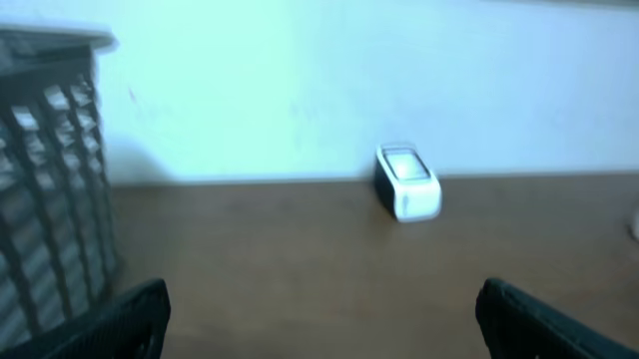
### You're trying to reach the grey basket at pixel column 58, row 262. Move left or right?
left

### Measured only along the gripper's pointing direction, how far away from the fingertips is the grey basket, in millimetres? Just the number.
126

